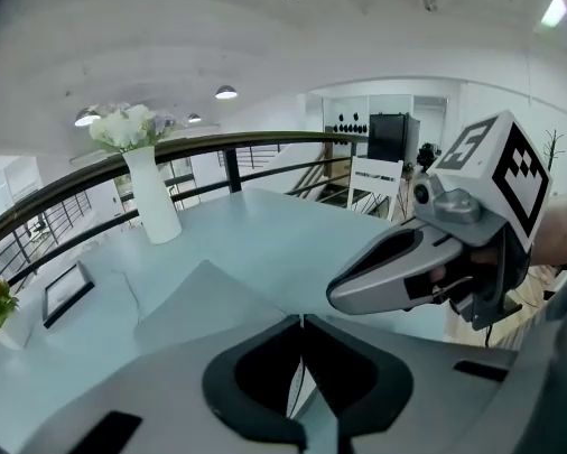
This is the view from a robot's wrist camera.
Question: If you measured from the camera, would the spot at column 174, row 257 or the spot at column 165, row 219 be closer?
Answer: spot at column 174, row 257

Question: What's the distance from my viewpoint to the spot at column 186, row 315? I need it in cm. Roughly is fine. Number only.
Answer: 20

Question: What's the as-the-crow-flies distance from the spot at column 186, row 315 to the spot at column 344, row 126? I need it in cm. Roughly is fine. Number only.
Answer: 574

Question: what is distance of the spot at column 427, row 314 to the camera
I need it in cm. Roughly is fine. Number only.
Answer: 17

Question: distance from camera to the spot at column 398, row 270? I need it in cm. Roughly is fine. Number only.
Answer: 9

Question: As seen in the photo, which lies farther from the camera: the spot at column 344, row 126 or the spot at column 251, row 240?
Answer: spot at column 344, row 126

